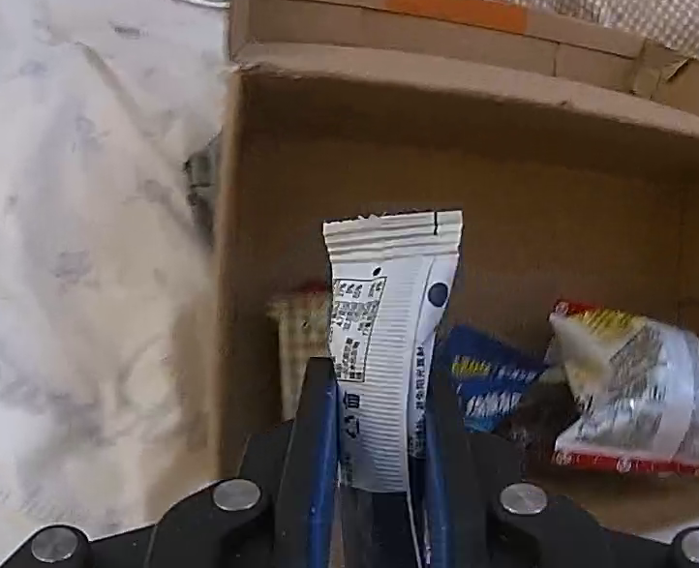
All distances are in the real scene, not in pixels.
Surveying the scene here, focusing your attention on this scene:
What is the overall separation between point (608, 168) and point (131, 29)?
346 mm

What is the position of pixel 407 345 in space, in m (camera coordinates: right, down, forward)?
(0.010, 0.011, 0.105)

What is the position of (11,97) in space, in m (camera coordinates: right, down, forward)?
(-0.237, -0.124, 0.352)

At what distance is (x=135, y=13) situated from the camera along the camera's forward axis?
401 millimetres

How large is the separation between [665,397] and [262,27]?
304 mm

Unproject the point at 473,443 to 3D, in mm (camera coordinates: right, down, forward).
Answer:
(19, 26, 91)

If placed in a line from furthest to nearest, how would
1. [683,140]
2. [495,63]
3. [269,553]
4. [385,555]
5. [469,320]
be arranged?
1. [495,63]
2. [469,320]
3. [683,140]
4. [385,555]
5. [269,553]

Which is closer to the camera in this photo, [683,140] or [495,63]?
[683,140]

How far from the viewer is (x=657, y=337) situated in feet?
0.859

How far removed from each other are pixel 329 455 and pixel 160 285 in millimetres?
251

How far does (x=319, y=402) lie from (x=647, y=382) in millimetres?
206

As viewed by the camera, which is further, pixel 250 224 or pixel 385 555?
pixel 250 224

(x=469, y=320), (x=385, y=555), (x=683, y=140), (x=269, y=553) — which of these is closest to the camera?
(x=269, y=553)

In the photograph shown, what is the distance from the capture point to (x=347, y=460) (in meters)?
0.109

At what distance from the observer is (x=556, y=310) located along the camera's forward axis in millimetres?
297

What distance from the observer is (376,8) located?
346 mm

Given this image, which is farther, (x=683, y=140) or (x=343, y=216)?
(x=343, y=216)

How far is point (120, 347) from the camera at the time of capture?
0.305 m

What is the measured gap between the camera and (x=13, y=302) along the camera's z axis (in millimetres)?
300

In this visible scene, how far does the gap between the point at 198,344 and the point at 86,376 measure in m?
0.065

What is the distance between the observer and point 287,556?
0.072m

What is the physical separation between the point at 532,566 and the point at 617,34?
16.22 inches

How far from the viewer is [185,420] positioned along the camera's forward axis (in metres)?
0.290
